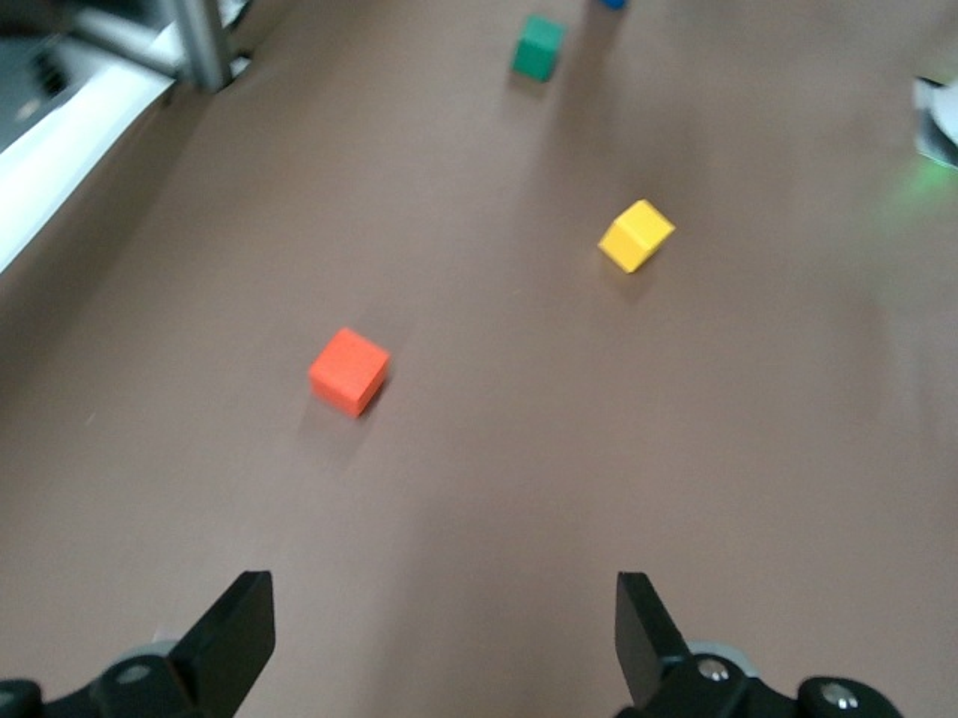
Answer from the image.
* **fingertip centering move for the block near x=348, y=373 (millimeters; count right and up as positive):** [-106, 26]
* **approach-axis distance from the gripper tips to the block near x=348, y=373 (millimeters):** 335
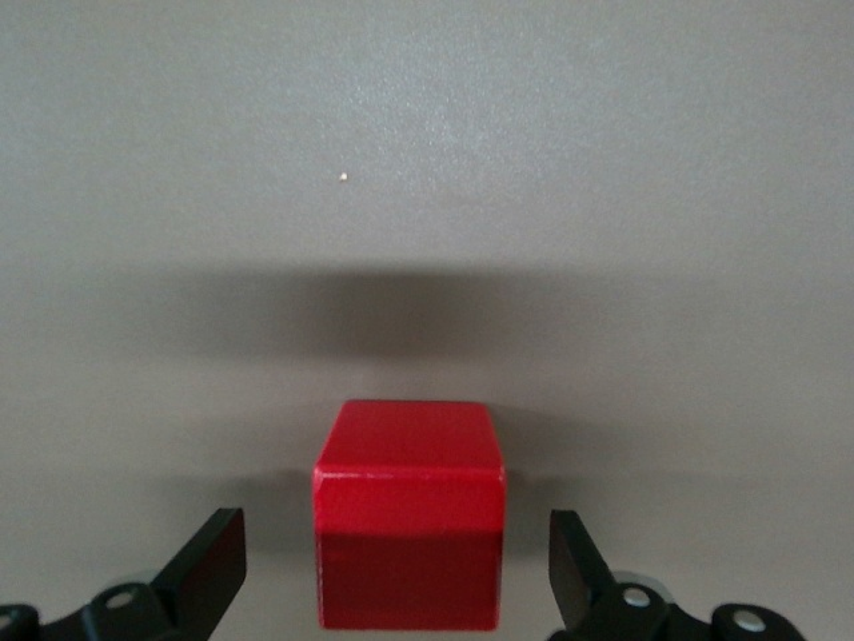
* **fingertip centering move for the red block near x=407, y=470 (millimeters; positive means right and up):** [4, 28]
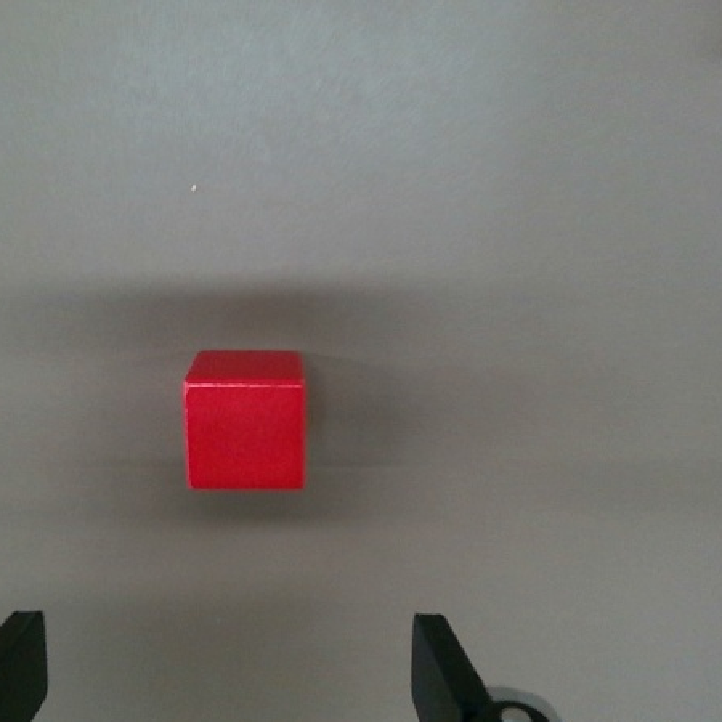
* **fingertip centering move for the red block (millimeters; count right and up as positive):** [0, 52]
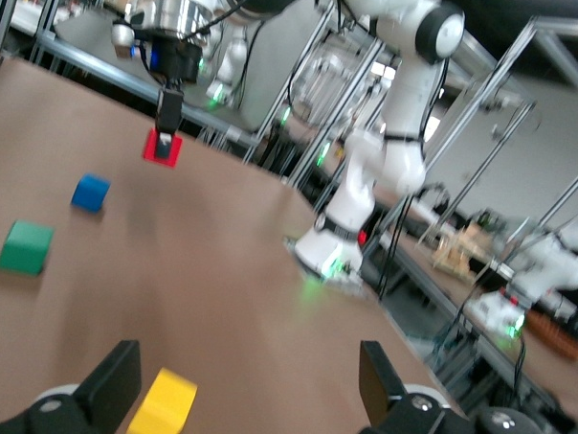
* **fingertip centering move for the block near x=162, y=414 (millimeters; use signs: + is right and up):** [-111, -178]
